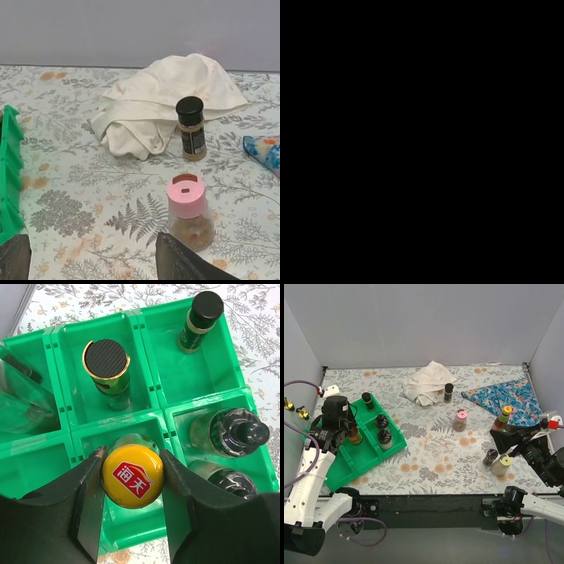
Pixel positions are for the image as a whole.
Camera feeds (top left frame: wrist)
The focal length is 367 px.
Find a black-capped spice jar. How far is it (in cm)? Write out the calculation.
Location: (191, 126)
Opposite edges: (180, 128), (203, 127)
Apparent span = sqrt((203 - 180)**2 + (128 - 127)**2) = 23 px
Actual span ~ 3.5 cm
Depth = focal length * actual span / apparent span = 367 * 3.5 / 23 = 55.8 cm
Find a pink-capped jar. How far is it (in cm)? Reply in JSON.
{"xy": [188, 211], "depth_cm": 44.9}
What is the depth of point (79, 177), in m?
0.665
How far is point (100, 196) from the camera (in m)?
0.622
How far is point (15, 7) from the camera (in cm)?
88.2
